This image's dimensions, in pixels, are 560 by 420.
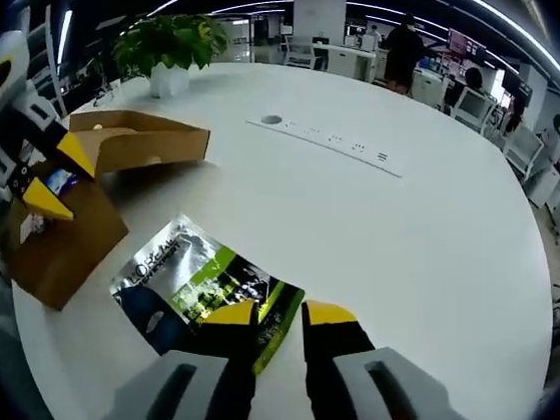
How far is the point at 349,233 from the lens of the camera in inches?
8.16

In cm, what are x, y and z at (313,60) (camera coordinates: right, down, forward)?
(48.2, -216.7, 248.1)

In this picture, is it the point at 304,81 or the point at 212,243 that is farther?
the point at 304,81

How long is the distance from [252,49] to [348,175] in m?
5.89

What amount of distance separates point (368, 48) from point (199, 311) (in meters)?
5.57

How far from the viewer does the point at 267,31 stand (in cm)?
404.0

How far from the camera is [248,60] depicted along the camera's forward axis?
448.0cm

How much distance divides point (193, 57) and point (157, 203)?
21.14 inches

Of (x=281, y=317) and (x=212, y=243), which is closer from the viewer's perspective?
(x=281, y=317)

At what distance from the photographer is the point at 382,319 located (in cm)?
14.6

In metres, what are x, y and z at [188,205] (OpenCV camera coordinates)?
(-0.106, -0.005, 0.229)

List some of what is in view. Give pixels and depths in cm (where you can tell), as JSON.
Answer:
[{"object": "potted plant", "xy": [168, 43], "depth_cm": 39.9}, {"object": "round cable port", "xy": [271, 120]}, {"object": "brown cardboard shoe box", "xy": [63, 239]}]

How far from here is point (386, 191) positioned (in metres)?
0.25

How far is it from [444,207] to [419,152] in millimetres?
145

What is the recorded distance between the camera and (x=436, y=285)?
162mm

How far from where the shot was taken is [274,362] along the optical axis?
12.7 centimetres

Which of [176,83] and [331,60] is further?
[331,60]

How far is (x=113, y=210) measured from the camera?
171 millimetres
